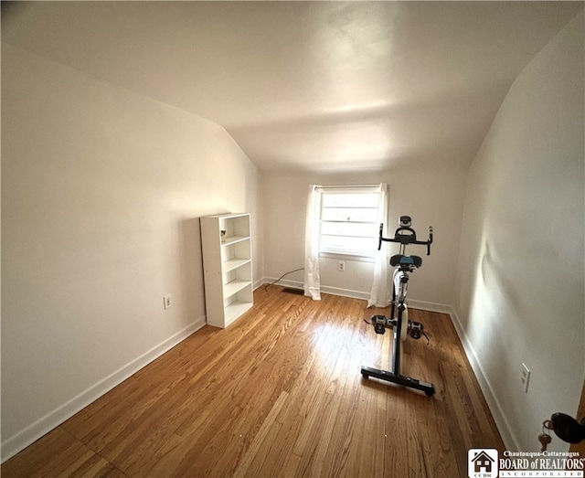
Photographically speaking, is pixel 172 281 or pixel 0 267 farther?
pixel 172 281

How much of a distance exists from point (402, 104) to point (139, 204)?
2197 mm

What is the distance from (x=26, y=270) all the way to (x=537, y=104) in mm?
2933

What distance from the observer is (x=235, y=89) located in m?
1.73

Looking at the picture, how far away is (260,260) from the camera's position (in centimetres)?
369

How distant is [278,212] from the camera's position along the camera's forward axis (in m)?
3.54

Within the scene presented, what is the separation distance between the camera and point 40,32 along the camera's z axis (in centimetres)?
113

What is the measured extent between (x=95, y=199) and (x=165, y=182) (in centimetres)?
56

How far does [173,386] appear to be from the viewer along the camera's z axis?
175cm

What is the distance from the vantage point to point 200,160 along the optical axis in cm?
233

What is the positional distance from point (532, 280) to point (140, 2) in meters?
2.29

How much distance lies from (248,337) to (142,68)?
2.30 meters

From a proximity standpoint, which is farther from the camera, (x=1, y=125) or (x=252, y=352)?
(x=252, y=352)

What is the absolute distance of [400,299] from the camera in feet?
6.36

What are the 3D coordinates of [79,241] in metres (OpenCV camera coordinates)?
(-1.37, 0.02, 1.49)

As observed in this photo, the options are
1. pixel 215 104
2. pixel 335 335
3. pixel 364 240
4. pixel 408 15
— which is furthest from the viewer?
pixel 364 240

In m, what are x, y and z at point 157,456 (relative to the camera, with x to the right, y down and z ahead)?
(-0.74, 1.19, 1.28)

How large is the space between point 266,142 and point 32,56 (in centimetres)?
180

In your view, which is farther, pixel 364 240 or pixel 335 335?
pixel 364 240

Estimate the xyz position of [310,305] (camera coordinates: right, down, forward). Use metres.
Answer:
(0.24, 0.88, 3.08)

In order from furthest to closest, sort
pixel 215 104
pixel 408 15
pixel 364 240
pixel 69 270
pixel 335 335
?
pixel 364 240
pixel 335 335
pixel 215 104
pixel 69 270
pixel 408 15

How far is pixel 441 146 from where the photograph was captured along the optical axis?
2.31 meters

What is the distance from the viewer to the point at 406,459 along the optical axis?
1256 millimetres
